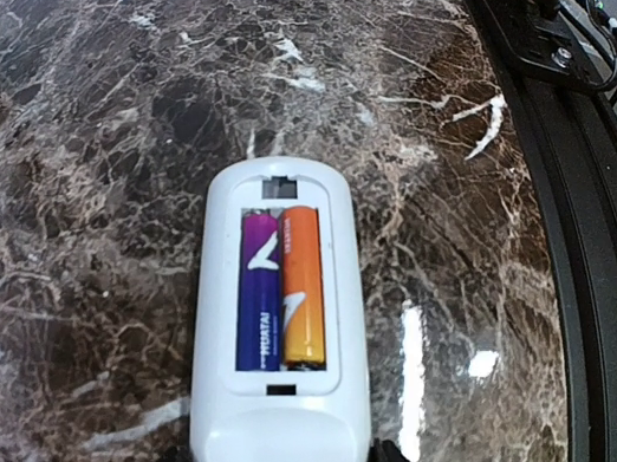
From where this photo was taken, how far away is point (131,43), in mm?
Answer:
185 mm or so.
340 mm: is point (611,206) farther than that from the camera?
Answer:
No
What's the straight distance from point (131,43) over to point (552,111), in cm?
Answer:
Around 22.4 cm, point to point.
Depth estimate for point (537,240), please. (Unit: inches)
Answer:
Close to 5.5 in.
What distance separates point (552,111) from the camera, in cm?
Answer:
I'd say 18.2 cm.
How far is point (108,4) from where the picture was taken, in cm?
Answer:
20.8 cm, roughly.
